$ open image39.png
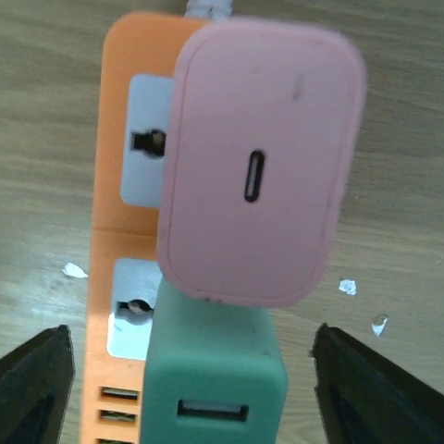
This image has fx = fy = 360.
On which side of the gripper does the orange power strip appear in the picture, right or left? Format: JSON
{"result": "left"}
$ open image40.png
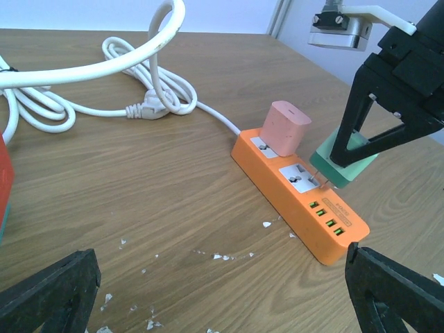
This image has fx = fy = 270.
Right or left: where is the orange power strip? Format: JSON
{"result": "right"}
